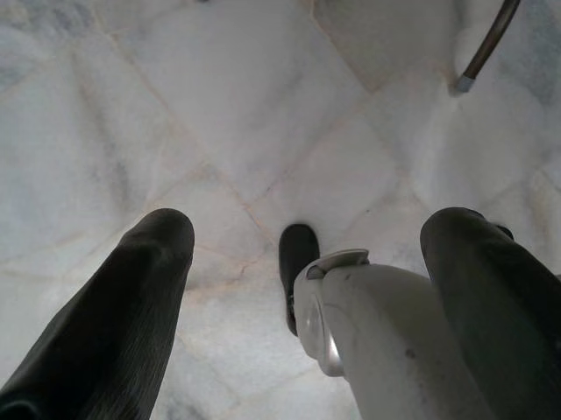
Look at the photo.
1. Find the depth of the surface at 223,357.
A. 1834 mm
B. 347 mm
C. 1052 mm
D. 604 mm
D. 604 mm
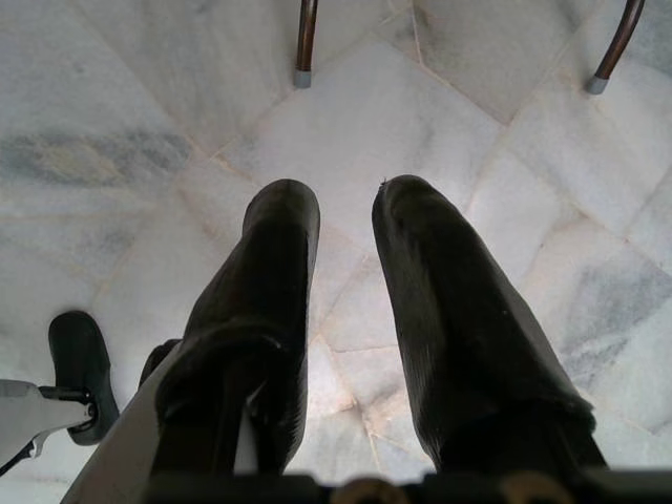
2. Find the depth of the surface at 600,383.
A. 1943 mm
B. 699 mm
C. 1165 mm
B. 699 mm
